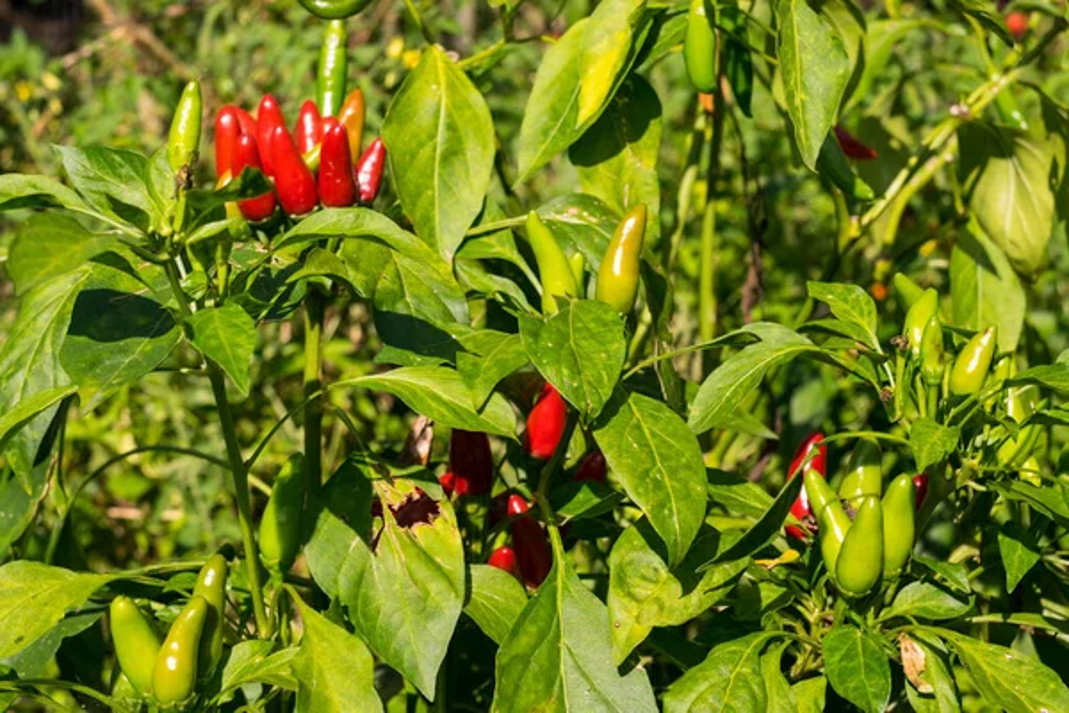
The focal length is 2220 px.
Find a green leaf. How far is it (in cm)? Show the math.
Pixel: (391, 564)
Edges: (353, 455), (433, 696)
Apparent size = √((433 − 353)² + (696 − 455)²) = 254 px
True size ≈ 9.6 cm
Depth = focal length × true size ÷ apparent size = 2220 × 9.6 ÷ 254 = 83.9 cm
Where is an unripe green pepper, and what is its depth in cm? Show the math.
Pixel: (216, 612)
Edges: (207, 676), (214, 555)
Apparent size = √((214 − 207)² + (676 − 555)²) = 121 px
True size ≈ 4.5 cm
Depth = focal length × true size ÷ apparent size = 2220 × 4.5 ÷ 121 = 82.6 cm
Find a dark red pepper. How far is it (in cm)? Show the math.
Pixel: (802, 496)
Edges: (797, 539), (816, 432)
Apparent size = √((816 − 797)² + (539 − 432)²) = 109 px
True size ≈ 4.5 cm
Depth = focal length × true size ÷ apparent size = 2220 × 4.5 ÷ 109 = 91.7 cm
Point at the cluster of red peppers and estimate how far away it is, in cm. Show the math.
Pixel: (305, 147)
Edges: (239, 202), (362, 104)
Apparent size = √((362 − 239)² + (202 − 104)²) = 157 px
True size ≈ 6.2 cm
Depth = focal length × true size ÷ apparent size = 2220 × 6.2 ÷ 157 = 87.7 cm
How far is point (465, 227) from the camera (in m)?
0.88
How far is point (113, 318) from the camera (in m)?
0.77
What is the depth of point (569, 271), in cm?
84.0
